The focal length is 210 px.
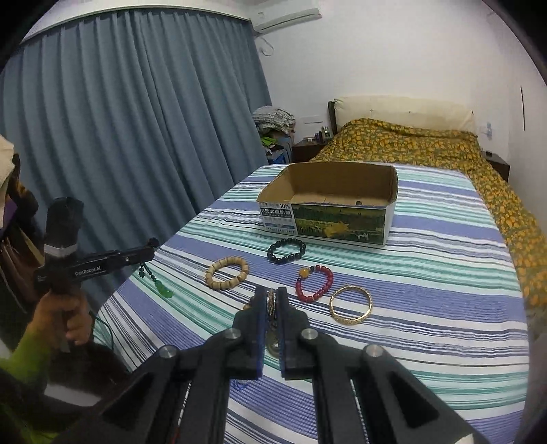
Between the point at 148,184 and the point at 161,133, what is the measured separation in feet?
1.30

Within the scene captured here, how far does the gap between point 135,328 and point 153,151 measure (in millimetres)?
1309

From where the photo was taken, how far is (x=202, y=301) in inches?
14.24

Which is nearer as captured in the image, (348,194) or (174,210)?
(348,194)

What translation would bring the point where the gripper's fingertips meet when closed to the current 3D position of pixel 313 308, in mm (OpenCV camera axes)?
(65, 73, 168)

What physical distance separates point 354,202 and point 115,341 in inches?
25.12

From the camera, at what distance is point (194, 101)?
1.44 meters

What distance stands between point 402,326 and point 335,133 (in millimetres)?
2467

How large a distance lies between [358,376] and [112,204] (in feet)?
4.76

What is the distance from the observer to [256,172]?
875mm

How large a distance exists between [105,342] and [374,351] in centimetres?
49.4

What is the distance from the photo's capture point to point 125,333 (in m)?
0.32

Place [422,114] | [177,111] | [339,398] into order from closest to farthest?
1. [339,398]
2. [177,111]
3. [422,114]

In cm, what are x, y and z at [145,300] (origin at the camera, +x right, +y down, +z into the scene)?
(-27.5, 14.4, 39.3)

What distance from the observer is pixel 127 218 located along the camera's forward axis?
1.16m

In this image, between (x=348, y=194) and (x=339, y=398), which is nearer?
(x=339, y=398)

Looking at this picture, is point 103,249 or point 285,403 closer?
point 285,403

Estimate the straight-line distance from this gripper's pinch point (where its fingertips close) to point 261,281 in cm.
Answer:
24.5

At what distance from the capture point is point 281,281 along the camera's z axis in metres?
0.36

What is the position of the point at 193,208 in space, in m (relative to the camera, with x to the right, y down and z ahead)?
(-0.624, -0.228, 1.644)

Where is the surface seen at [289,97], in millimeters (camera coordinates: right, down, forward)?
(257, -1775, 2269)

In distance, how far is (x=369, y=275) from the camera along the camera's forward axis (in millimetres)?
315

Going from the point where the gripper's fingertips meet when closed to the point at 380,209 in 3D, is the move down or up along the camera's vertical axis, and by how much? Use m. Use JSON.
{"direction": "up", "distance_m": 0.081}

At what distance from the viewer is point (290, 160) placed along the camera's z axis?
8.094ft

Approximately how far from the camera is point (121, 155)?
3.400 feet

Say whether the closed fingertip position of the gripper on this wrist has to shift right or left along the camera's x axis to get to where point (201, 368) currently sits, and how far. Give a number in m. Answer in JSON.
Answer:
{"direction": "left", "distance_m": 0.024}

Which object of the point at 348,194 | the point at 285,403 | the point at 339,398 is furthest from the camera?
the point at 348,194
